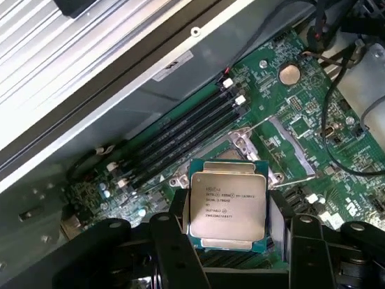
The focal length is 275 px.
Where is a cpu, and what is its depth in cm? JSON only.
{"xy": [227, 206], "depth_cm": 14.0}
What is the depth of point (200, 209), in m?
0.142
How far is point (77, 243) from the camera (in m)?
0.086
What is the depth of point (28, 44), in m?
0.341
